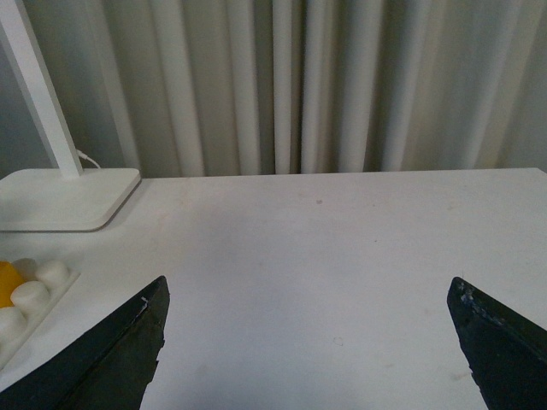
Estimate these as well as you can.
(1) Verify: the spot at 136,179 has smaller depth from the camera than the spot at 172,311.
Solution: No.
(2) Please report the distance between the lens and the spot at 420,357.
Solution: Around 27.1 cm.
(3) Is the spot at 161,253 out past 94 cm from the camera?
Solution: No.
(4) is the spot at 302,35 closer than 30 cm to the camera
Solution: No.
